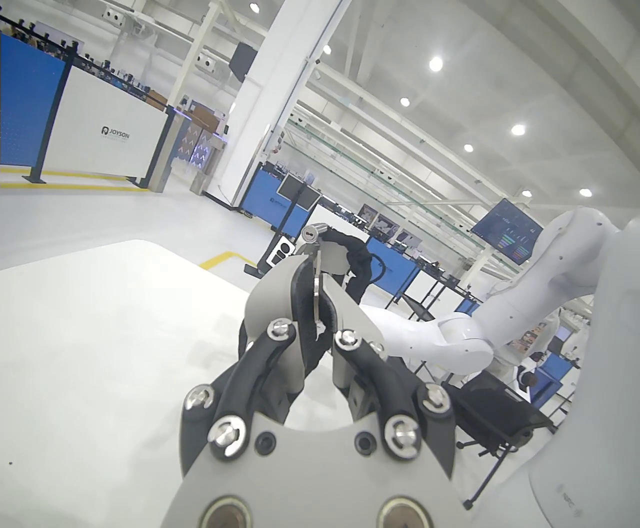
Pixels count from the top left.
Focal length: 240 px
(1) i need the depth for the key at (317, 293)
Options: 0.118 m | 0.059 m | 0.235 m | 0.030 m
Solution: 0.118 m
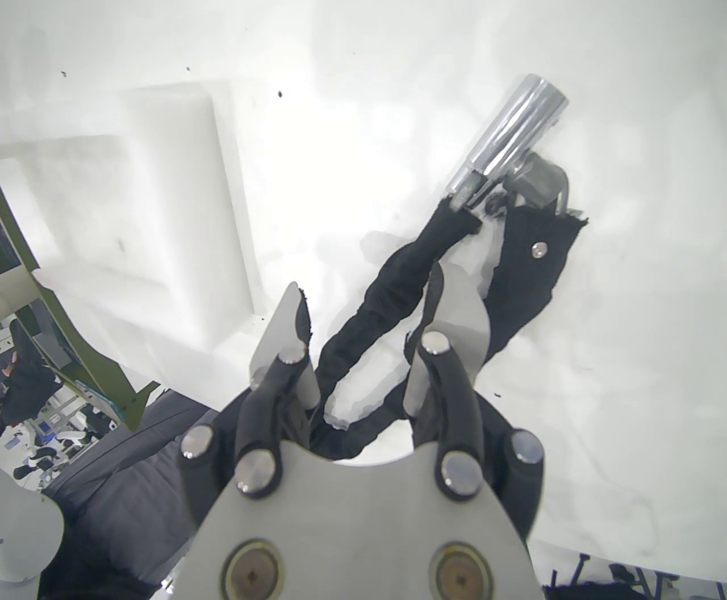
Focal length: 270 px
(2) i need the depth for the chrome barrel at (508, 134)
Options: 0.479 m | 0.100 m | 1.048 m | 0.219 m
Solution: 0.100 m
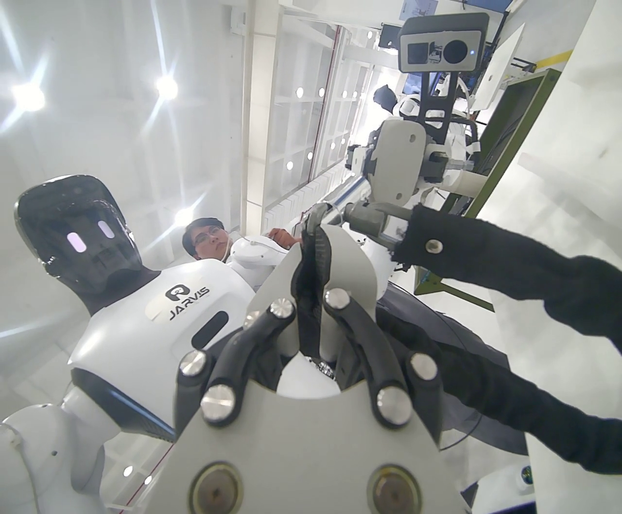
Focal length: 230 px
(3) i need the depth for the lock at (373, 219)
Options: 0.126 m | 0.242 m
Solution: 0.126 m
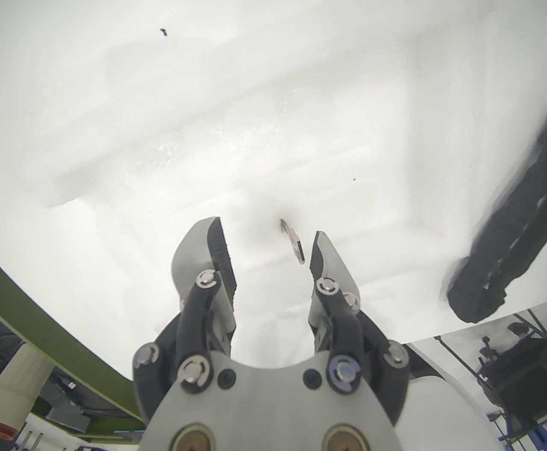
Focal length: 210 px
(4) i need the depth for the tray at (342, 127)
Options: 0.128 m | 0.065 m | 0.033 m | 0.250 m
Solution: 0.128 m
